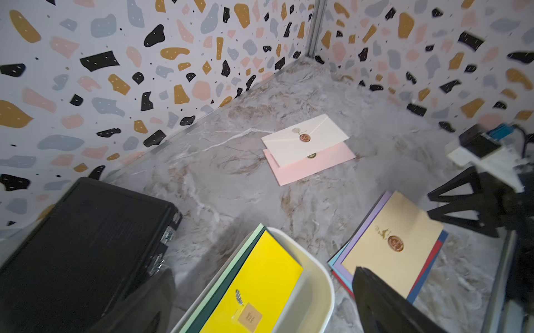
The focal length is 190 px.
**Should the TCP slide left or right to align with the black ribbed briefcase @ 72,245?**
left

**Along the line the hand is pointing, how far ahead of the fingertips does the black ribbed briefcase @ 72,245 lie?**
about 15.6 centimetres

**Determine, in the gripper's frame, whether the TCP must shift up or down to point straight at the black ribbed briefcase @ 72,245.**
down

